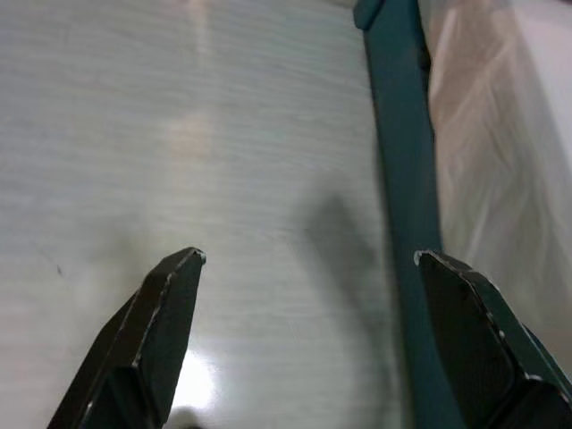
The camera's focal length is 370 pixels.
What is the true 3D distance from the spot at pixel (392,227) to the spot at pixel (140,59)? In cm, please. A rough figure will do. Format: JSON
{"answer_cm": 78}
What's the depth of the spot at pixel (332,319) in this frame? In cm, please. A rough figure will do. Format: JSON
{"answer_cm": 83}
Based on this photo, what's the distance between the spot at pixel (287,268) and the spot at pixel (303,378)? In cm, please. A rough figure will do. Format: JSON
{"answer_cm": 23}
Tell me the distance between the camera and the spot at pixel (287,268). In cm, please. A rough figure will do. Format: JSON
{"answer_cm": 84}
